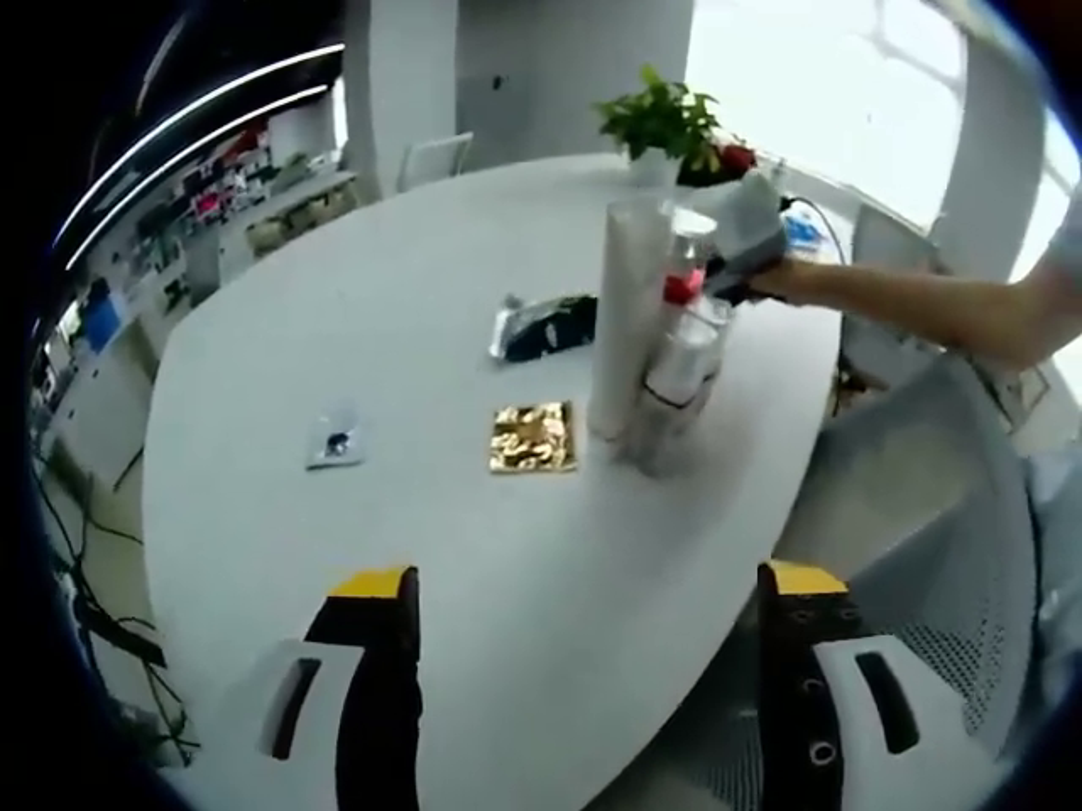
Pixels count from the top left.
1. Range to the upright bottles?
Approximately 7.4 inches.
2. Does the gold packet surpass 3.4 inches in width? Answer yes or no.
No
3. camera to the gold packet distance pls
Approximately 10.9 inches.
